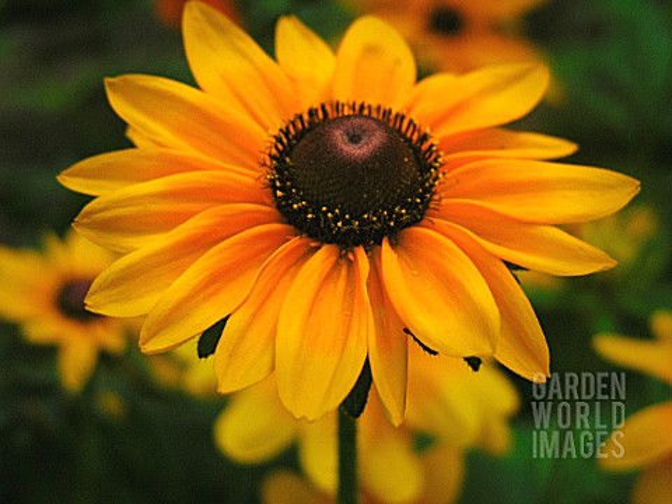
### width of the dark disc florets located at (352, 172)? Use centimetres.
That'd be about 2.3 cm.

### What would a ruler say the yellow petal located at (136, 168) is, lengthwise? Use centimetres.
Roughly 2.7 cm.

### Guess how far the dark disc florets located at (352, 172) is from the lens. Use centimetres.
22.9 cm from the camera.

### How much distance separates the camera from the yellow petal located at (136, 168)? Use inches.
Estimated at 9.1 in.

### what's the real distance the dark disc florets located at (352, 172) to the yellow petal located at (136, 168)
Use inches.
The distance is about 1.2 in.

